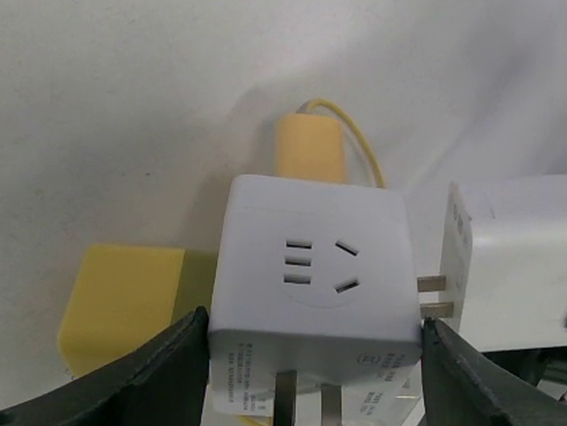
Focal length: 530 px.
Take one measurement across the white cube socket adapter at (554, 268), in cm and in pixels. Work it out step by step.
Actual span ≈ 5.5 cm
Edge pixels: (549, 175), (559, 346)
Span in pixels = √((559 - 549)² + (346 - 175)²) = 171 px
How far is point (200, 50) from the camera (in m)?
0.212
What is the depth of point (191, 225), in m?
0.215
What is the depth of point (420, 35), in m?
0.309
